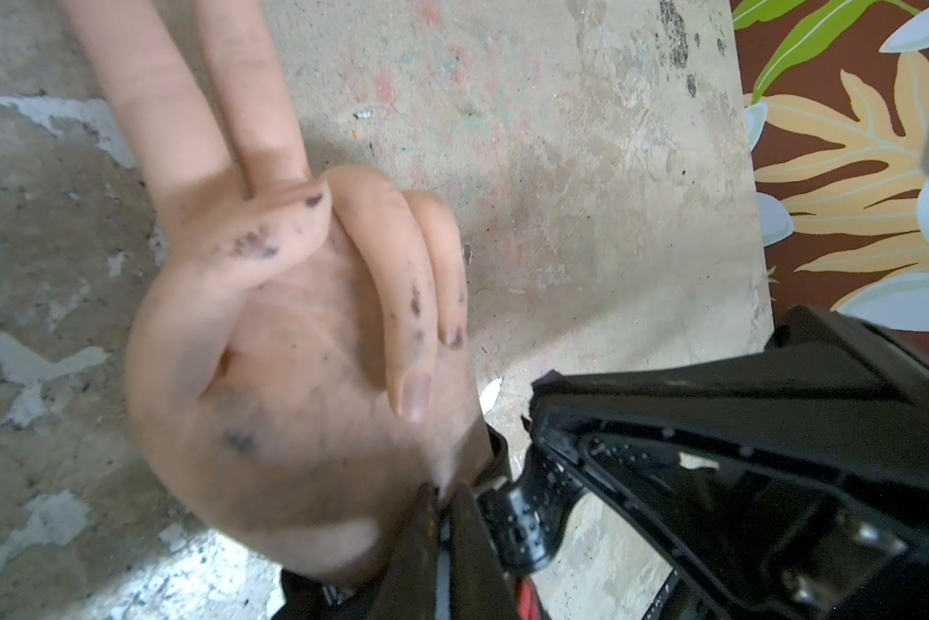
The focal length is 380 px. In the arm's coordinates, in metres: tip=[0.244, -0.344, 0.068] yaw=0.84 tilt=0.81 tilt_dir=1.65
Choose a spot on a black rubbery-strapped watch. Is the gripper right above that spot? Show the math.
Black rubbery-strapped watch: at (323, 610)
Going straight down, the gripper lands at: (440, 503)
Gap right in the image ≈ -0.027 m
Gap up in the image ≈ -0.020 m
Image right, in the arm's axes = (cos(yaw), sin(yaw)) = (cos(0.84), sin(0.84)) = (0.667, 0.745)
Image up, in the arm's axes = (-sin(yaw), cos(yaw)) = (-0.745, 0.667)
Move = gap right × image right + gap up × image up = -0.027 × (0.667, 0.745) + (-0.020) × (-0.745, 0.667) = (-0.003, -0.033) m
Goal = tip + move = (0.244, -0.344) + (-0.003, -0.033) = (0.241, -0.377) m
Distance to move = √((-0.003)² + (-0.033)²) = 0.033 m
Lined up (within 0.02 m)? 0.033 ≥ 0.02, so no
